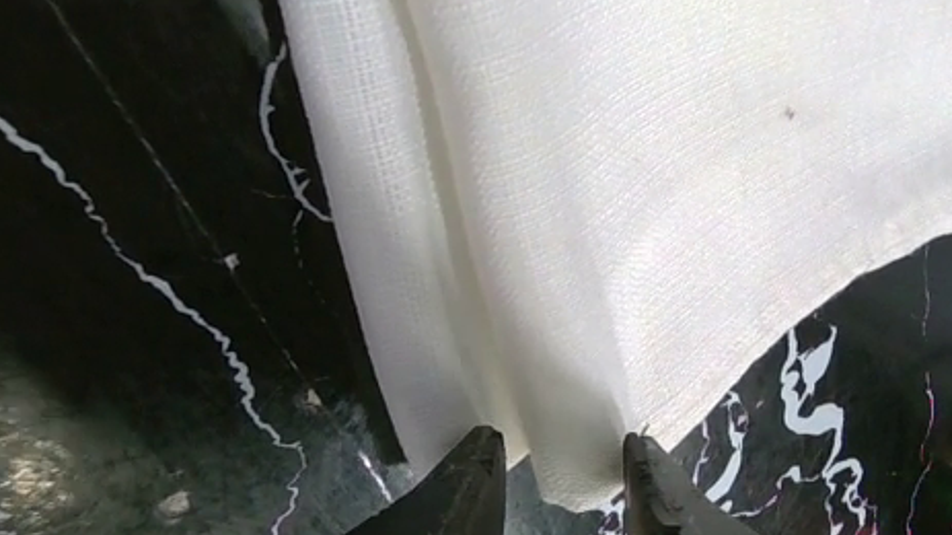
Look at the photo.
The cloth @ (642, 91) is on the left or the right of the end effector?
A. left B. right
=> B
Would moving the gripper 0.06 m in its pointing direction leave it still before the cloth @ (642, 91)?
A. No B. Yes
=> A
